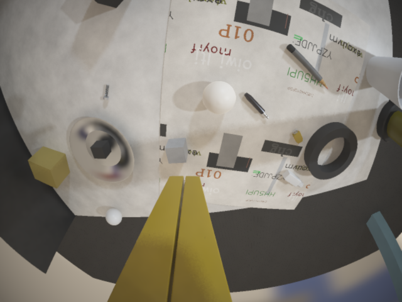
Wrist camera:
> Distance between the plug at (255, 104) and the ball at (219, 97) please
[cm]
7
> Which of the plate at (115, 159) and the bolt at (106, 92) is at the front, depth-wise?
bolt
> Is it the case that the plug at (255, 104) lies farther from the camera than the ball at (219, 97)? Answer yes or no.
yes
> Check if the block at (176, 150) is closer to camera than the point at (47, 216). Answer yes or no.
yes
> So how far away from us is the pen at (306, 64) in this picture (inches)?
8
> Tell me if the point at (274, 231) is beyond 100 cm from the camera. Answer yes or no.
yes
